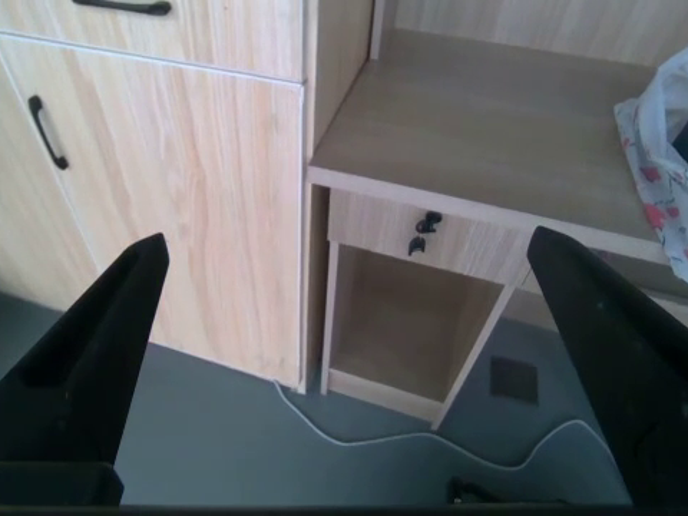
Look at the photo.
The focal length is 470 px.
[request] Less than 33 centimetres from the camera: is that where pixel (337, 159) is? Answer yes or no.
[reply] no
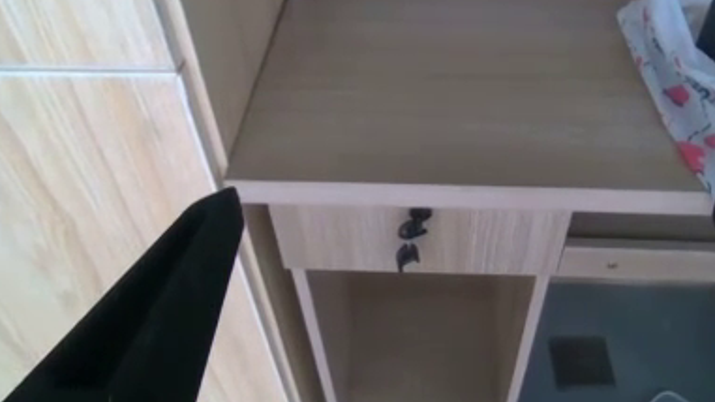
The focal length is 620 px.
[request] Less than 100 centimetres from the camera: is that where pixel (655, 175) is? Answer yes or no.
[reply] yes
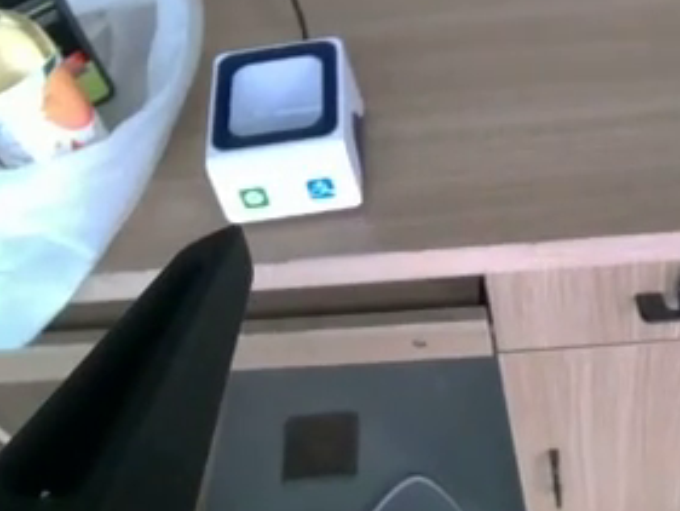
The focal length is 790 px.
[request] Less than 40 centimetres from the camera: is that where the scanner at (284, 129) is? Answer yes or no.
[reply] no
